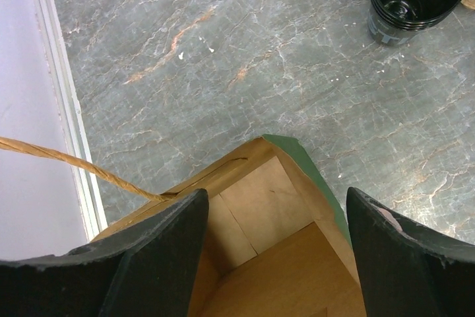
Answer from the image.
**teleop check: sideways distance from claw to the lidless black cup seen at 386,31?
(A) 12 centimetres left
(B) 12 centimetres right**
B

**How far forward must the end effector still travel before its fingertips draw level with the lidless black cup seen at 386,31?
(A) 23 centimetres
(B) 11 centimetres**
A

